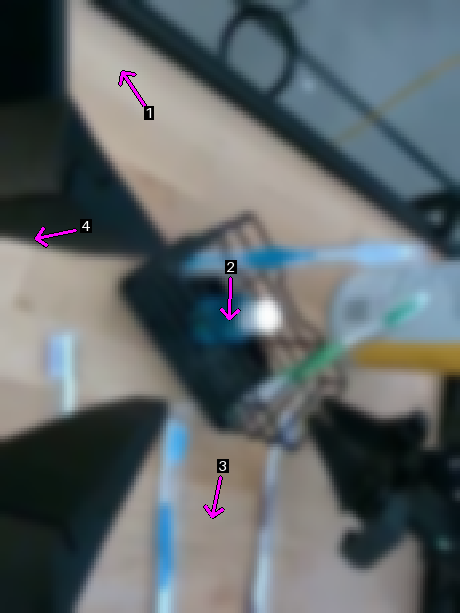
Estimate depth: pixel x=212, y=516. Its depth is about 35.8 cm.
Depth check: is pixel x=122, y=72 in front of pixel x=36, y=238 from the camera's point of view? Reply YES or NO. NO.
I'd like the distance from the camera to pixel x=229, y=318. Pixel x=229, y=318 sits about 29.0 cm away.
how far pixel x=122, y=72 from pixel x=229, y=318 Estimated: 22.6 cm.
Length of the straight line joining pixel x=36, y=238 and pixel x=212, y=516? About 33.6 cm, straight-line.
